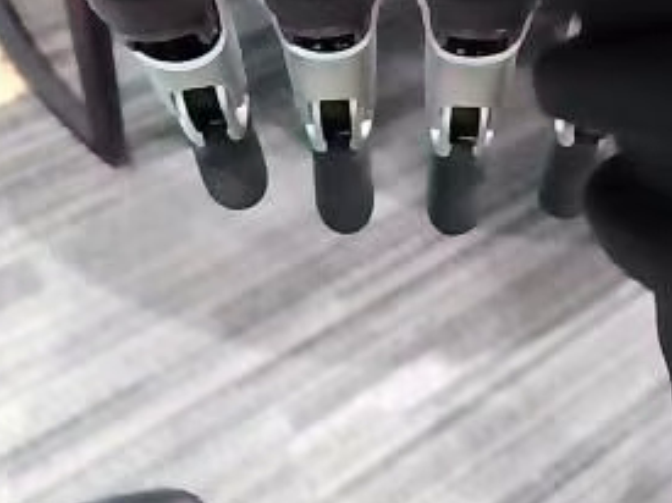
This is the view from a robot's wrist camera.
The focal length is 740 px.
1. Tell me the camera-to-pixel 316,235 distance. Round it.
64 centimetres
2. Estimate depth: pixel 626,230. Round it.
7 centimetres
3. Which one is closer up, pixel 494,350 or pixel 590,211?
pixel 590,211
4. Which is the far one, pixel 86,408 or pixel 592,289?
pixel 592,289
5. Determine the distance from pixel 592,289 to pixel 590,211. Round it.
63 centimetres
